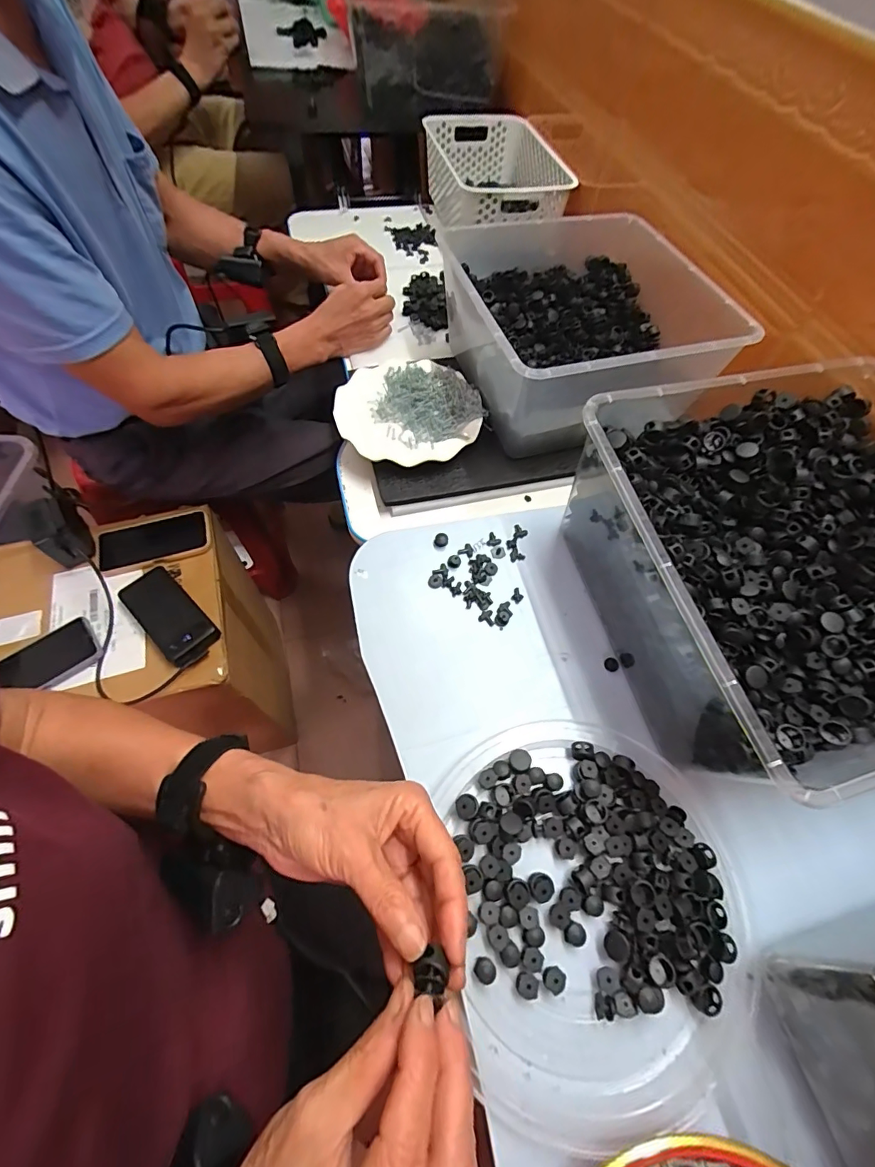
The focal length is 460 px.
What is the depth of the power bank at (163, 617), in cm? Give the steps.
Edge pixels: (137, 578), (203, 656)
Real span ≈ 14.5 cm
Span in pixels = √((203 − 137)² + (656 − 578)²) = 102 px
Distance from the camera = focal length × real span / span in pixels = 460 × 14.5 / 102 = 65.4 cm
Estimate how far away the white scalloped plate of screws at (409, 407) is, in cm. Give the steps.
Edge pixels: (332, 413), (485, 413)
Real span ≈ 19.5 cm
Span in pixels = 485 − 332 = 153 px
Distance from the camera = focal length × real span / span in pixels = 460 × 19.5 / 153 = 58.6 cm
